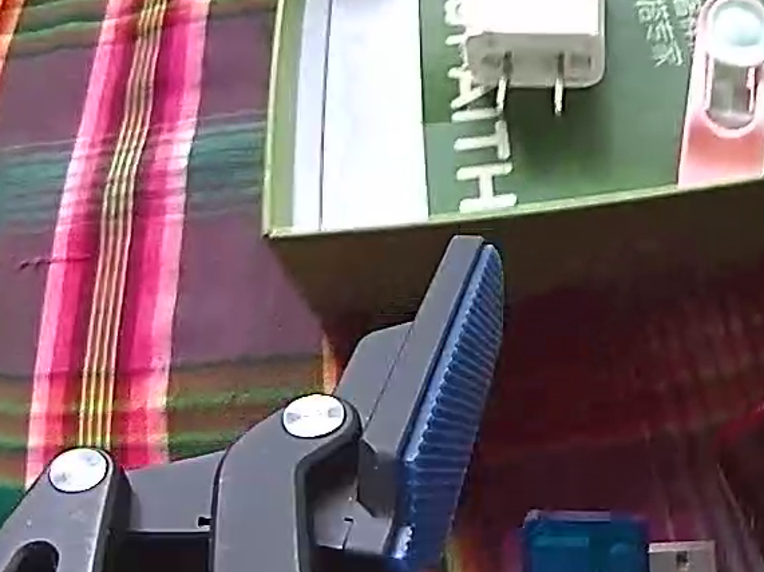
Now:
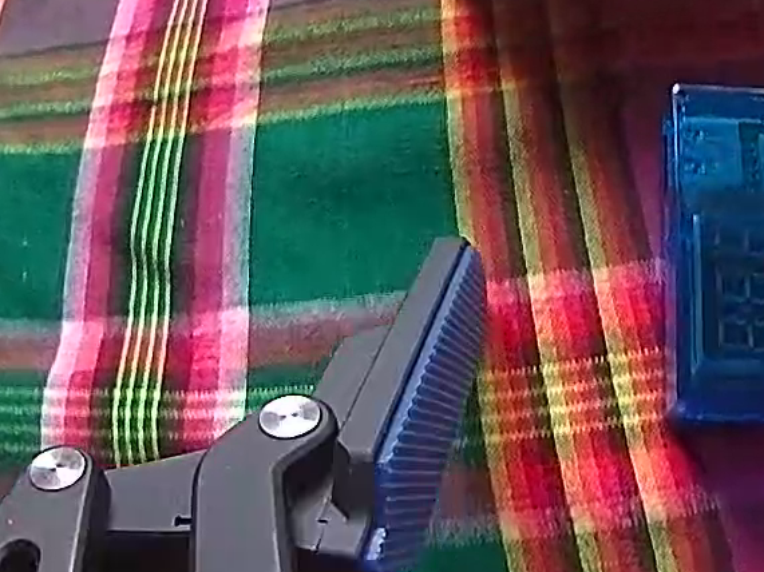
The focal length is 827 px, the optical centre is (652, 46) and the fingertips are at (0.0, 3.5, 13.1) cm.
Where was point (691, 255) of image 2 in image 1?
out of view
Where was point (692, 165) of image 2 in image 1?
out of view
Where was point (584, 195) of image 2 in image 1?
out of view
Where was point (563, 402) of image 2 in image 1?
out of view
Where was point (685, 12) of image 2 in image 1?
[558, 391]
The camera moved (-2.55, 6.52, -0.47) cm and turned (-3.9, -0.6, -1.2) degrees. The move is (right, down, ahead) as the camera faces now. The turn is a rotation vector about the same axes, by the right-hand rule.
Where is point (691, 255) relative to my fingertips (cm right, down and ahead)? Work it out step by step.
Same point in image 1: out of view, so can't triangulate
Depth ≈ 11.8 cm
Right of the camera = (x − centre x) × depth ÷ focal length = (691 − 652) × 11.8 ÷ 827 = 0.6 cm
Down from the camera = (y − centre y) × depth ÷ focal length = (255 − 46) × 11.8 ÷ 827 = 3.0 cm
From the fingertips = (right, down, depth) − fingertips = (0.6, 3.0, 11.8) − (0.0, 3.5, 13.1) = (0.6, -0.5, -1.3) cm
Between the fingers? yes
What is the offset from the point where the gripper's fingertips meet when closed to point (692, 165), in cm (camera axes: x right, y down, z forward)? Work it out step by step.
Same point in image 1: out of view, so can't triangulate
Depth ≈ 12.7 cm
Right of the camera = (x − centre x) × depth ÷ focal length = (692 − 652) × 12.7 ÷ 827 = 0.6 cm
Down from the camera = (y − centre y) × depth ÷ focal length = (165 − 46) × 12.7 ÷ 827 = 1.8 cm
From the fingertips = (right, down, depth) − fingertips = (0.6, 1.8, 12.7) − (0.0, 3.5, 13.1) = (0.6, -1.7, -0.4) cm
Between the fingers? maybe
